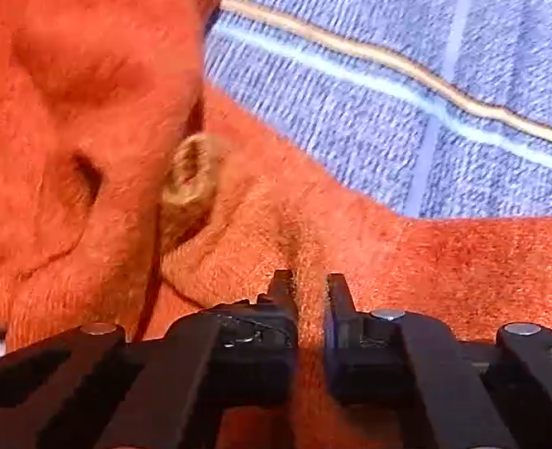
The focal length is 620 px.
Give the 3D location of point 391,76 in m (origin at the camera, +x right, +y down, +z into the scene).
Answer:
(0.050, -0.064, 0.261)

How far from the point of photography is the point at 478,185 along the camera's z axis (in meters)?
0.250

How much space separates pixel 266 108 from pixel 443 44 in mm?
97

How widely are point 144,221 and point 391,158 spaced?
115 millimetres

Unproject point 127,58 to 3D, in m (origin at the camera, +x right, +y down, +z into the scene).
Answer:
(-0.049, -0.053, 0.192)

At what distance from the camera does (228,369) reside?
95 mm

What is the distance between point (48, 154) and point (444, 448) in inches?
6.71

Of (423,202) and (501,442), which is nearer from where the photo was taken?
(501,442)

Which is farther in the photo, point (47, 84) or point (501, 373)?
point (47, 84)

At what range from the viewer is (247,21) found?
10.06 inches

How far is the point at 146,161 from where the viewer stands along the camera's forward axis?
0.178 metres

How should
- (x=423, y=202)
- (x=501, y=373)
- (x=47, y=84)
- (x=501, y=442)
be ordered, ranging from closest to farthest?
1. (x=501, y=442)
2. (x=501, y=373)
3. (x=47, y=84)
4. (x=423, y=202)

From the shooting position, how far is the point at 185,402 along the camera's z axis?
0.074m

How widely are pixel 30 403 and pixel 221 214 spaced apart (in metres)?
0.111

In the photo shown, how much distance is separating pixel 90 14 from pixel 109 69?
0.030m

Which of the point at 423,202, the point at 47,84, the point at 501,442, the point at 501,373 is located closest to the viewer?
the point at 501,442

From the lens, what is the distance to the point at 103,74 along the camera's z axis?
0.629 ft

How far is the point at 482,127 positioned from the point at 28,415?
23.8cm

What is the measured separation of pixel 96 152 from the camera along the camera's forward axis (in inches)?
7.00

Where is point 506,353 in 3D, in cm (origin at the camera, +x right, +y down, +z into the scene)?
(3.3, 2.0, 8.5)

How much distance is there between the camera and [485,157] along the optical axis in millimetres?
256

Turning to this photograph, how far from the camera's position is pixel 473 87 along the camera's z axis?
26.8 cm
